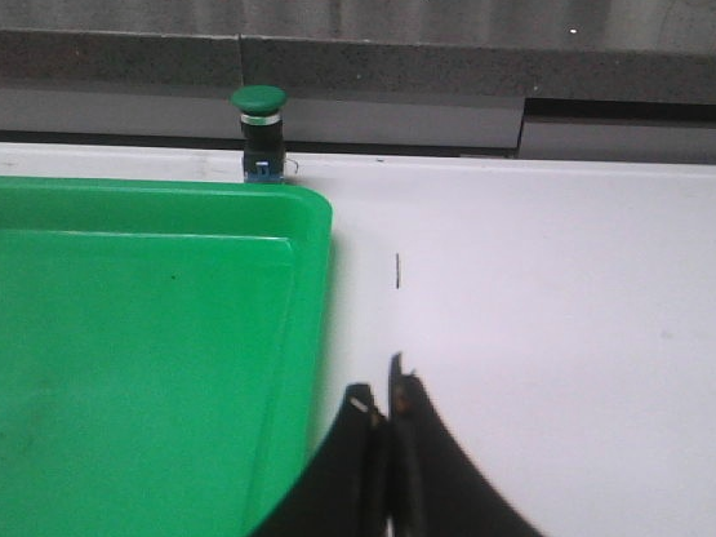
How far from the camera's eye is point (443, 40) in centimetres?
48.4

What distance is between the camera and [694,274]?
401 millimetres

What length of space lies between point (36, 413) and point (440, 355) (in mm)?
197

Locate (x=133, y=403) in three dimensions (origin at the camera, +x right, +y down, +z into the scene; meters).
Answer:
(-0.106, 0.064, 0.306)

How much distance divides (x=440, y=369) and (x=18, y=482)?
196 millimetres

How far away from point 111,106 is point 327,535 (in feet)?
1.713

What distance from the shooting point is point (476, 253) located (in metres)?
0.417

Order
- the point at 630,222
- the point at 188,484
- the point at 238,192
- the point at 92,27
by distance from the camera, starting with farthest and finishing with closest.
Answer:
1. the point at 92,27
2. the point at 630,222
3. the point at 238,192
4. the point at 188,484

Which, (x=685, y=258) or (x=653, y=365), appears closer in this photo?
(x=653, y=365)

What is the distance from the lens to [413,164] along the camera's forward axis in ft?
1.710

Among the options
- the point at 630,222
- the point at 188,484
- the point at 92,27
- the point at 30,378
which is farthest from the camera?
the point at 92,27

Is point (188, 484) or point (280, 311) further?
point (280, 311)

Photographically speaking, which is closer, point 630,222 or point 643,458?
point 643,458

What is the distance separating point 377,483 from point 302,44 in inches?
17.42

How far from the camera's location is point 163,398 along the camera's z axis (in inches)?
12.18

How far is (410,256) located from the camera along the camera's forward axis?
41.3cm

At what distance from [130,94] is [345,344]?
0.304 metres

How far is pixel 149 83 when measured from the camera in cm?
50.2

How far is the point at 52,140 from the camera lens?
0.547m

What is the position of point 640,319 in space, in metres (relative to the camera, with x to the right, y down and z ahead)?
(0.163, 0.029, 0.365)

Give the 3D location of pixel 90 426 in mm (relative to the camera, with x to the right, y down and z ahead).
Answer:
(-121, 72, 295)

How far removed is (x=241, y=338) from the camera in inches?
13.50

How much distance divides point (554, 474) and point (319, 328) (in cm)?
12.6
